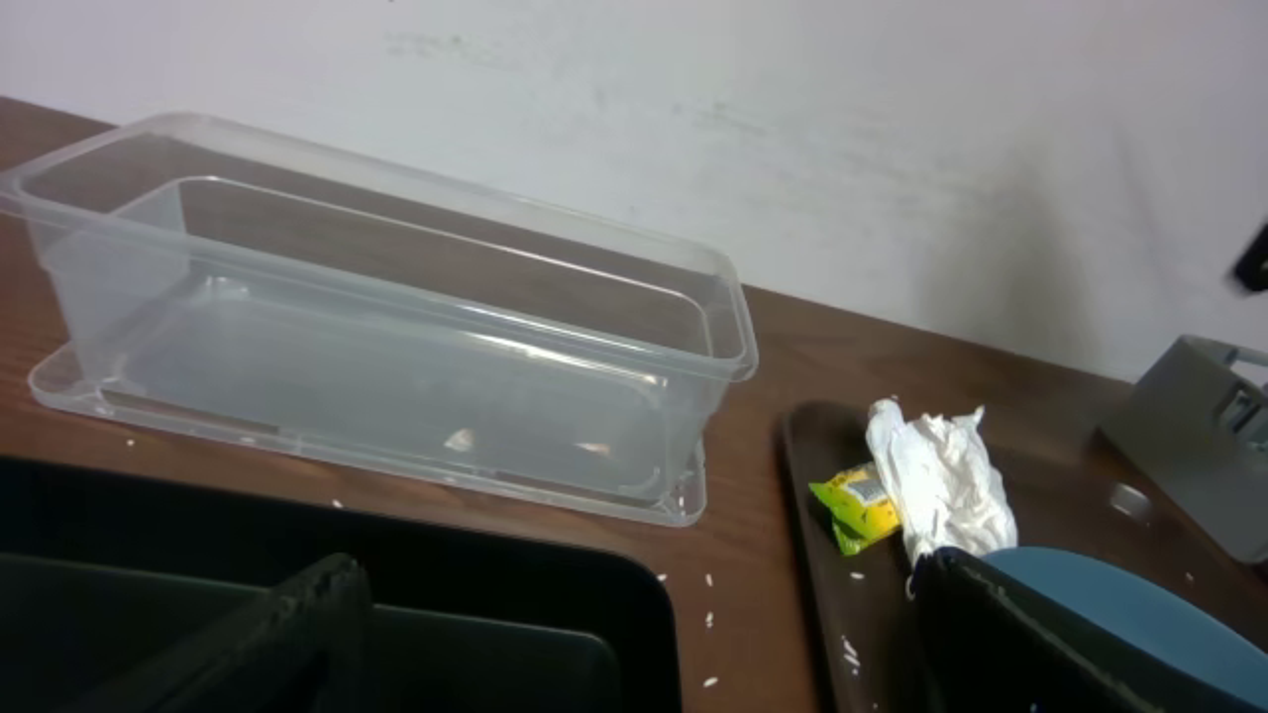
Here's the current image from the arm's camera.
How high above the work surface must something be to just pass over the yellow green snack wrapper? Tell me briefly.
It reaches 3.0 cm.

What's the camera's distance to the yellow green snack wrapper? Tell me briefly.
Close to 34.5 cm.

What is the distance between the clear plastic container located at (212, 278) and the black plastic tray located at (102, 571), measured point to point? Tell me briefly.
Somewhere around 11.7 cm.

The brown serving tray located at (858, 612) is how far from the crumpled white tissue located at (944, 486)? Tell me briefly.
Approximately 9.3 cm.

